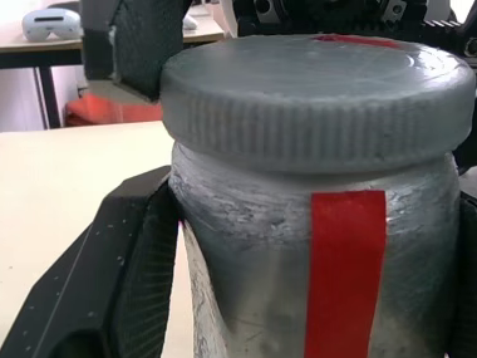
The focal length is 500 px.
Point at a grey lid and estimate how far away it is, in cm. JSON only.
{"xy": [276, 103], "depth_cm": 6.4}
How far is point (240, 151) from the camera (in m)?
0.07
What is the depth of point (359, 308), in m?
0.07
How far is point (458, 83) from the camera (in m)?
0.07
